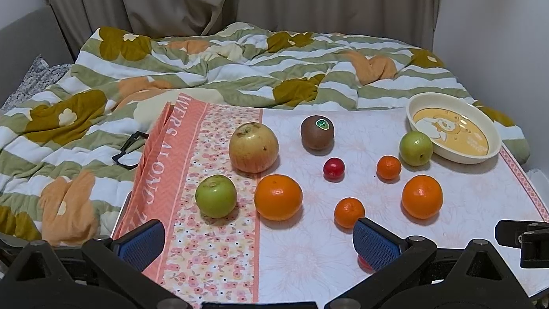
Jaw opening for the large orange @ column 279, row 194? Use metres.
Approx. 0.057 metres.
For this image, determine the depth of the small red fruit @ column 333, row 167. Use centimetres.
Approx. 39.5 centimetres.
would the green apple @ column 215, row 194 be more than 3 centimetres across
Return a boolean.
True
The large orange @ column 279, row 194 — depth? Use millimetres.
Approx. 337 millimetres.
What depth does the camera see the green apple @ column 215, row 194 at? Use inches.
Approx. 13.5 inches.
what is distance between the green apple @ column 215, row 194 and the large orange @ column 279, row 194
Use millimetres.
Approx. 74 millimetres.
